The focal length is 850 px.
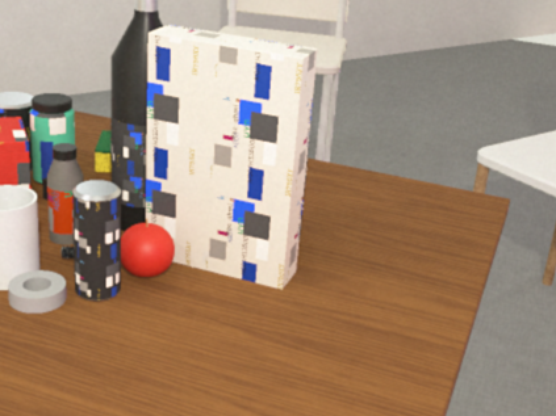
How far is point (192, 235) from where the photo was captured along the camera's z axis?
1.057 meters

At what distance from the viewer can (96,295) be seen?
0.974 meters

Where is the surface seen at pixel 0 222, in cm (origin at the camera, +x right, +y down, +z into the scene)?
(-31.2, 1.6, 95.3)

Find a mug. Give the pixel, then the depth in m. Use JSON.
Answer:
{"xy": [4, 234], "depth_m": 0.960}

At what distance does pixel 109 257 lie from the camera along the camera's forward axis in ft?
3.153

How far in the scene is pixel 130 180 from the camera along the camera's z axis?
1115mm

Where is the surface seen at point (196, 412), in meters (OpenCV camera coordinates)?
(-0.078, 0.196, 0.815)

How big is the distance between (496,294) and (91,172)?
1361mm

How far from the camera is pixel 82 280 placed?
970 millimetres

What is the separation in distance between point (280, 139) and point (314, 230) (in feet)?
0.863

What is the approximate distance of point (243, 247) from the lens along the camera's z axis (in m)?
1.036

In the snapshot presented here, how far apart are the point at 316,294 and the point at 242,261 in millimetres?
99

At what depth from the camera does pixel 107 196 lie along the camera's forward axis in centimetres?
93.1

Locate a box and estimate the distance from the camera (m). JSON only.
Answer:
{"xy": [229, 150], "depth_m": 0.993}

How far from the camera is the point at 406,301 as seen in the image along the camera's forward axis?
1039 millimetres

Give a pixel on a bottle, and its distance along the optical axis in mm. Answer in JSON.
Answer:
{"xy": [61, 192], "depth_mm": 1071}

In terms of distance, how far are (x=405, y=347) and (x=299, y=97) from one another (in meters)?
0.301
